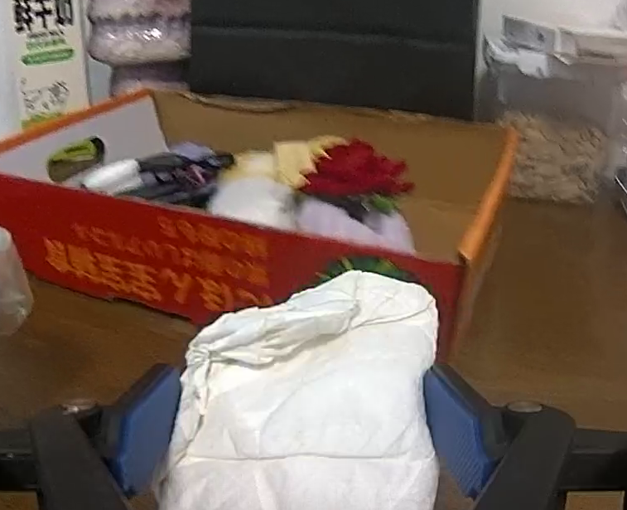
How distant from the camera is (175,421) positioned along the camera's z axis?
0.404ft

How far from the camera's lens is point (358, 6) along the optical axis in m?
0.466

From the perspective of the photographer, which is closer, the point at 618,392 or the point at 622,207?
the point at 618,392

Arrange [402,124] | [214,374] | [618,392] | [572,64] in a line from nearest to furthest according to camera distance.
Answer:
1. [214,374]
2. [618,392]
3. [572,64]
4. [402,124]

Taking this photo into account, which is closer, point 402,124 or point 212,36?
point 402,124

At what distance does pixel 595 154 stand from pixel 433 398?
40.5cm

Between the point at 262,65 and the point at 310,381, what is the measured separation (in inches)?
16.77

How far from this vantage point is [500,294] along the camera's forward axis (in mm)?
352

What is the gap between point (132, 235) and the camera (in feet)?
0.992

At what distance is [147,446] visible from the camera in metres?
0.106

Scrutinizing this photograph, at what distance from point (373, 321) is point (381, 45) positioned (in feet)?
1.216

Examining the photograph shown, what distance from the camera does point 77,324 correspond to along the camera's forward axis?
0.317 meters

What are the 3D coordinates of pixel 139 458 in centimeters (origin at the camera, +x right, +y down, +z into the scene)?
(-3.0, 3.6, 10.1)

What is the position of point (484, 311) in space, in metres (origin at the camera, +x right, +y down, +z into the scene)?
(0.096, 0.032, 0.337)

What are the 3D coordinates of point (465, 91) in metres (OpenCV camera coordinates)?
(0.119, -0.127, 0.461)

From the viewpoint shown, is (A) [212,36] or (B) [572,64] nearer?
(B) [572,64]

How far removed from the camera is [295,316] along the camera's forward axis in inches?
5.82

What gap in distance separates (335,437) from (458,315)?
14.8cm

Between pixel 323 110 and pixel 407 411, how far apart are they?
0.377 meters

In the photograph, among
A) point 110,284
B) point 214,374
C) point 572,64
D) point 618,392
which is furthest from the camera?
point 572,64

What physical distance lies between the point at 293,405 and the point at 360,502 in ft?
0.084

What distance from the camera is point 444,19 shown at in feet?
1.455

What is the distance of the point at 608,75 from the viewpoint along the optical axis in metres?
0.417
